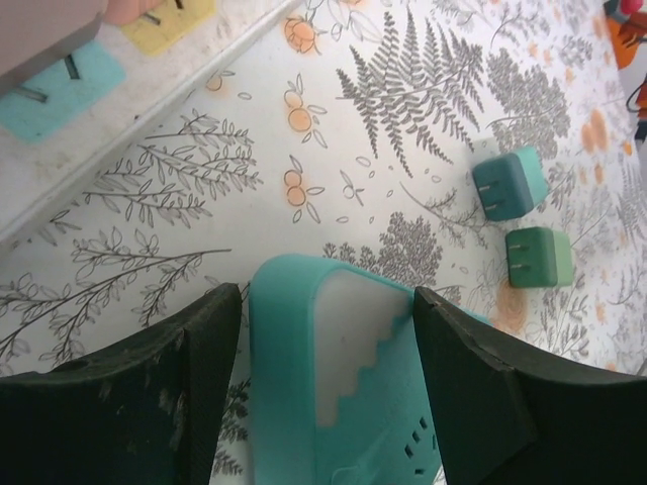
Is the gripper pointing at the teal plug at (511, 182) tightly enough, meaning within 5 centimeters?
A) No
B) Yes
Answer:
A
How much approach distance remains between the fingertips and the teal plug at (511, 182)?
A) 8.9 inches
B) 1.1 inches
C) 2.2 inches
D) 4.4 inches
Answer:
D
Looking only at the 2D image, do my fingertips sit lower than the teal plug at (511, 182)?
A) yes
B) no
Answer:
A
